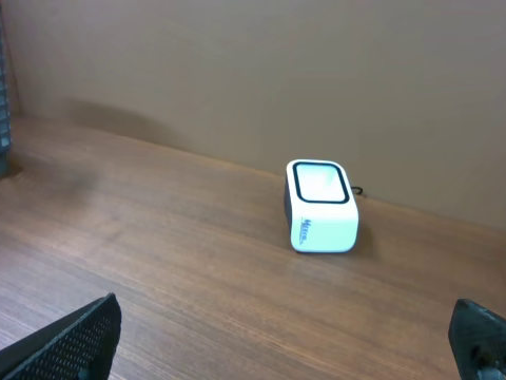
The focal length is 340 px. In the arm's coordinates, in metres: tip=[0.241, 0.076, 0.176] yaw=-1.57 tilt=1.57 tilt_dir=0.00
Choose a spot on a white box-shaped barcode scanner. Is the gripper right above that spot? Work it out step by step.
White box-shaped barcode scanner: pixel (320, 206)
Where the gripper would land: below the image
Gap right in the image ~ 0.060 m
Gap up in the image ~ 0.326 m
Image right, in the arm's axes = (cos(yaw), sin(yaw)) = (cos(-1.57), sin(-1.57)) = (0.001, -1.000)
Image up, in the arm's axes = (-sin(yaw), cos(yaw)) = (1.000, 0.001)
Move = gap right * image right + gap up * image up = 0.060 * (0.001, -1.000) + 0.326 * (1.000, 0.001) = (0.326, -0.060) m
New position = tip + move = (0.241, 0.076) + (0.326, -0.060) = (0.567, 0.016) m
Length of the move = sqrt(0.326**2 + (-0.060)**2) = 0.331 m
Lined up (within 0.02 m)? 0.331 >= 0.02, so no
